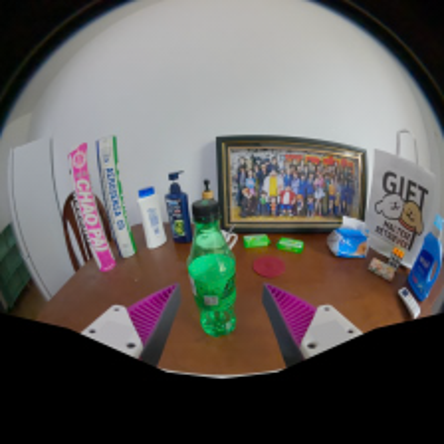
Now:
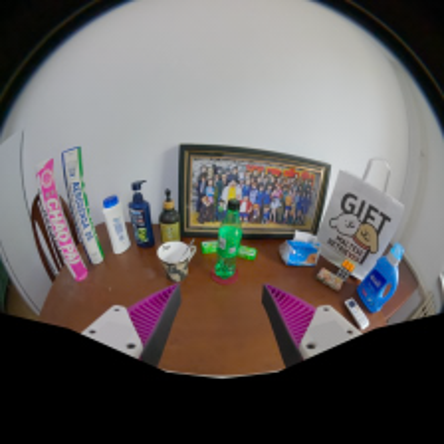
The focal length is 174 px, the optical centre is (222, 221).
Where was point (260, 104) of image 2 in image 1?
[288, 95]
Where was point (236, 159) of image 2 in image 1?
[274, 149]
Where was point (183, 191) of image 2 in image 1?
[222, 184]
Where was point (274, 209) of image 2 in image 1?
[318, 199]
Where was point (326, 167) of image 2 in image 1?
[362, 152]
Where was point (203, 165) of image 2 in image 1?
[241, 157]
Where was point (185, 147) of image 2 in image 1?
[221, 139]
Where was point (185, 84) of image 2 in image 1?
[214, 83]
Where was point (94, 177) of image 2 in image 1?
[131, 177]
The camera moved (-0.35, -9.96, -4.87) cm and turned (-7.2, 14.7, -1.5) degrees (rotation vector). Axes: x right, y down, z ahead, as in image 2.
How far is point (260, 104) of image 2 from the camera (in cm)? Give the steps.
In image 1: (288, 95)
Lens distortion: too large to triangulate
Depth ~ 54.0 cm
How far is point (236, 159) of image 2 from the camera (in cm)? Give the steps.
In image 1: (274, 149)
Lens distortion: too large to triangulate
Depth ~ 60.1 cm
